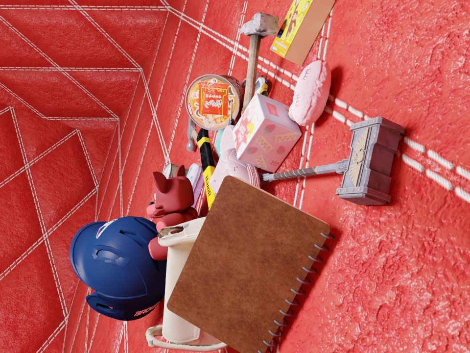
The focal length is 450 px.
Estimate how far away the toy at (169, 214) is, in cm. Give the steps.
Opposite edges: (159, 171), (164, 260)
True span ≈ 20.2 cm
Apparent span = sqrt((164 - 159)^2 + (260 - 171)^2) = 89 px
Depth = focal length * true span / apparent span = 450 * 20.2 / 89 = 102.1 cm
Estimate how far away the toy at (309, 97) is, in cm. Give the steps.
Opposite edges: (320, 60), (301, 125)
True span ≈ 11.3 cm
Apparent span = sqrt((320 - 301)^2 + (125 - 60)^2) = 68 px
Depth = focal length * true span / apparent span = 450 * 11.3 / 68 = 74.8 cm
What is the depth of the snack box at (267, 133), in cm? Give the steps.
Opposite edges: (284, 104), (249, 163)
True span ≈ 12.4 cm
Apparent span = sqrt((284 - 249)^2 + (163 - 104)^2) = 69 px
Depth = focal length * true span / apparent span = 450 * 12.4 / 69 = 80.9 cm
